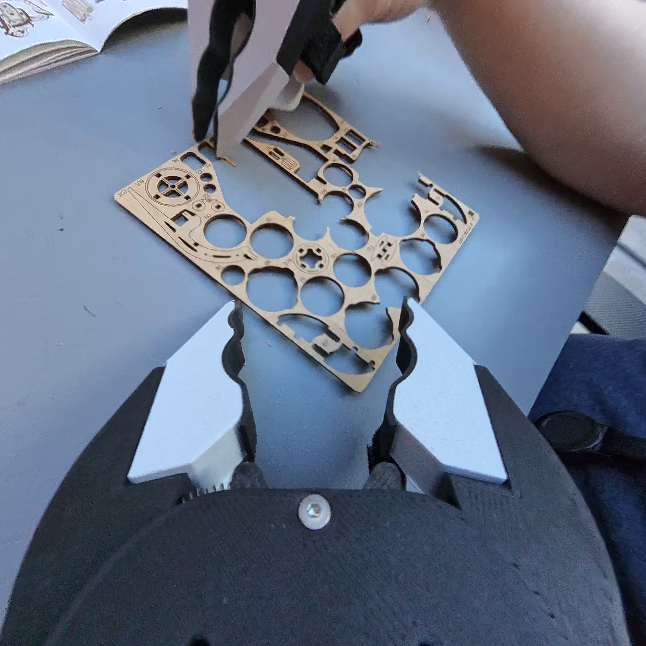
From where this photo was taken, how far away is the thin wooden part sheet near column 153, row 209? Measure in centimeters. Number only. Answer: 16.0
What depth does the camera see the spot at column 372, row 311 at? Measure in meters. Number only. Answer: 0.170
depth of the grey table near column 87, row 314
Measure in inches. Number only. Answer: 5.4
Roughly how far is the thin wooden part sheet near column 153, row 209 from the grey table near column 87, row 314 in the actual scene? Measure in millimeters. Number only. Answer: 70
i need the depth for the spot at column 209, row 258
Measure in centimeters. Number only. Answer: 15.7
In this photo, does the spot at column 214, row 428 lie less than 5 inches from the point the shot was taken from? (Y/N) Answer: Y
